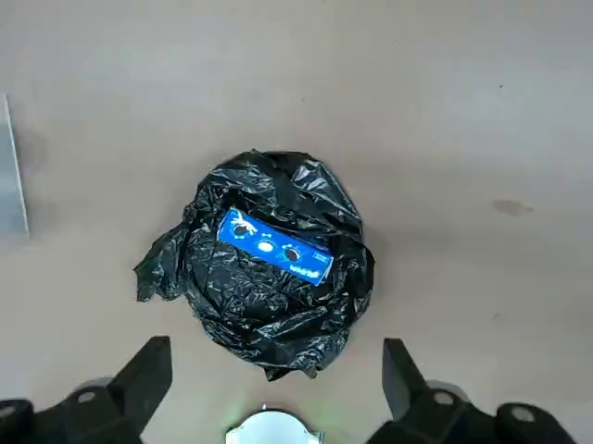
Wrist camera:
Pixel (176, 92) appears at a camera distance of 542 mm.
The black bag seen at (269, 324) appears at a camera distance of 639 mm.
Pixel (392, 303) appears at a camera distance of 649 mm.
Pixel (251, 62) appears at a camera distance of 529 mm.
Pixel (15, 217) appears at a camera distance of 598 mm.
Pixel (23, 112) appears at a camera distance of 552 mm.
